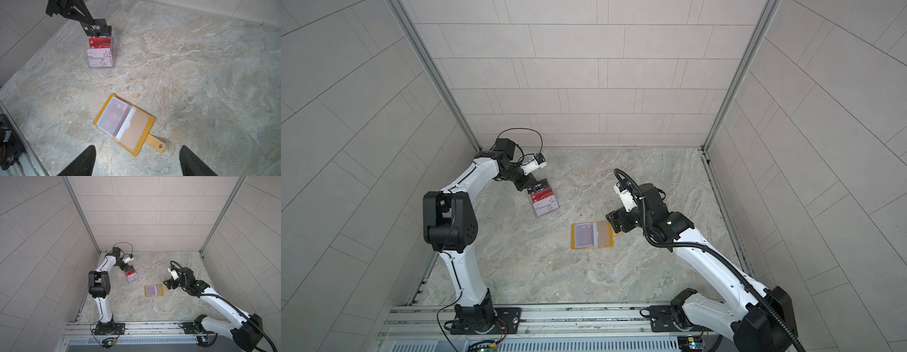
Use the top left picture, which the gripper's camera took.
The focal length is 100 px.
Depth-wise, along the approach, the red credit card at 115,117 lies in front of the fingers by 0.17 m.
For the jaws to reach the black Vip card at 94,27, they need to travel 0.13 m left, 0.13 m up and 0.33 m forward.
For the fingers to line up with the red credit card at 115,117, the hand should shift 0.06 m left.
